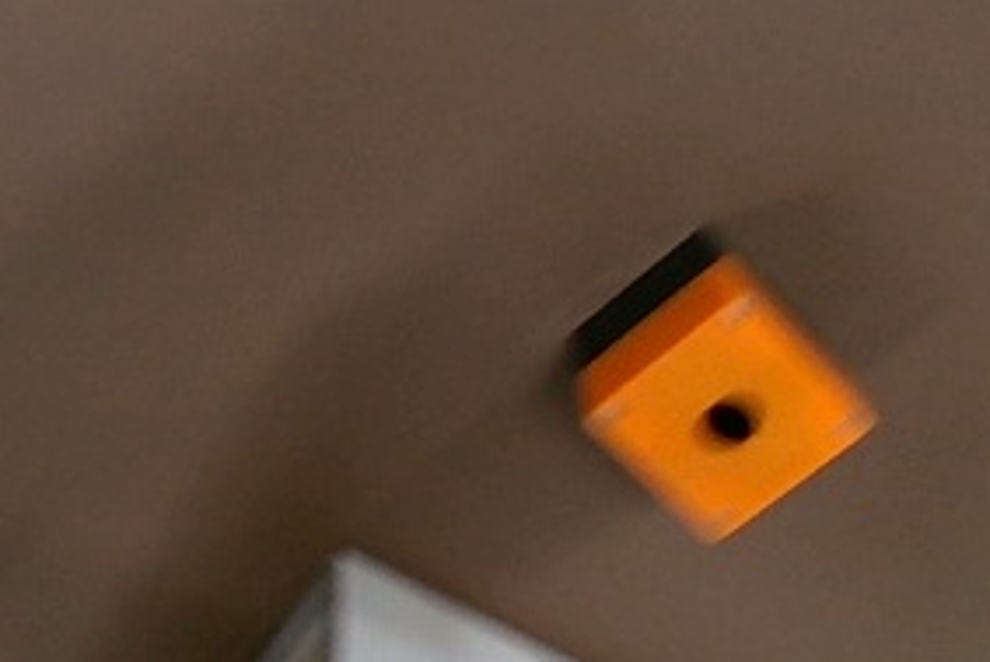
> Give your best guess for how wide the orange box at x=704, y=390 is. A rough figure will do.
About 4in.
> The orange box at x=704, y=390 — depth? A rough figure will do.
About 19in.
